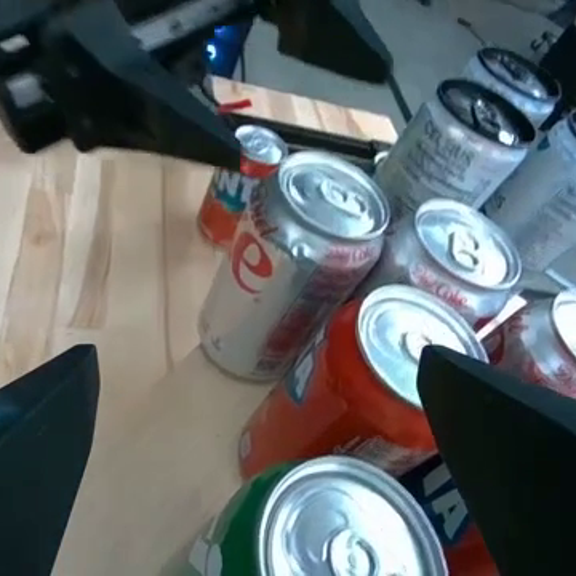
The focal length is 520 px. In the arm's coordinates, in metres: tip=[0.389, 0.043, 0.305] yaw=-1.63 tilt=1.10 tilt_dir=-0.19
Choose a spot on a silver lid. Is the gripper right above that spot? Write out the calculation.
Silver lid: pixel (343, 525)
Going straight down, the gripper lands: below the picture
Gap right in the picture ≈ 0.033 m
Gap up in the picture ≈ -0.016 m (as if seen from straight overhead; perspective puts the point's pixel above the landing spot)
Picture right, in the arm's axes = (cos(yaw), sin(yaw)) = (cos(-1.63), sin(-1.63)) = (-0.059, -0.998)
Picture up, in the arm's axes = (-sin(yaw), cos(yaw)) = (0.998, -0.059)
Move = gap right * picture right + gap up * picture up = 0.033 * (-0.059, -0.998) + (-0.016) * (0.998, -0.059) = (-0.018, -0.032) m
Goal = tip + move = (0.389, 0.043) + (-0.018, -0.032) = (0.371, 0.011) m
Length of the move = sqrt((-0.018)^2 + (-0.032)^2) = 0.037 m
Lined up (within 0.02 m)? 0.037 >= 0.02, so no
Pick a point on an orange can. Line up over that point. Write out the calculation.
Orange can: pixel (343, 408)
Going straight down, the gripper lands: below the picture
Gap right in the picture ≈ 0.049 m
Gap up in the picture ≈ 0.031 m
Picture right, in the arm's axes = (cos(yaw), sin(yaw)) = (cos(-1.63), sin(-1.63)) = (-0.059, -0.998)
Picture up, in the arm's axes = (-sin(yaw), cos(yaw)) = (0.998, -0.059)
Move = gap right * picture right + gap up * picture up = 0.049 * (-0.059, -0.998) + 0.031 * (0.998, -0.059) = (0.028, -0.051) m
Goal = tip + move = (0.389, 0.043) + (0.028, -0.051) = (0.417, -0.008) m
Length of the move = sqrt(0.028^2 + (-0.051)^2) = 0.058 m
Lined up before moving (within 0.02 m)? 0.058 >= 0.02, so no
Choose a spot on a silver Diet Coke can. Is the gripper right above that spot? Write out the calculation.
Silver Diet Coke can: pixel (570, 344)
Going straight down, the gripper lands: below the picture
Gap right in the picture ≈ 0.150 m
Gap up in the picture ≈ 0.064 m
Picture right, in the arm's axes = (cos(yaw), sin(yaw)) = (cos(-1.63), sin(-1.63)) = (-0.059, -0.998)
Picture up, in the arm's axes = (-sin(yaw), cos(yaw)) = (0.998, -0.059)
Move = gap right * picture right + gap up * picture up = 0.150 * (-0.059, -0.998) + 0.064 * (0.998, -0.059) = (0.055, -0.153) m
Goal = tip + move = (0.389, 0.043) + (0.055, -0.153) = (0.444, -0.110) m
Length of the move = sqrt(0.055^2 + (-0.153)^2) = 0.163 m
Lined up (within 0.02 m)? 0.163 >= 0.02, so no
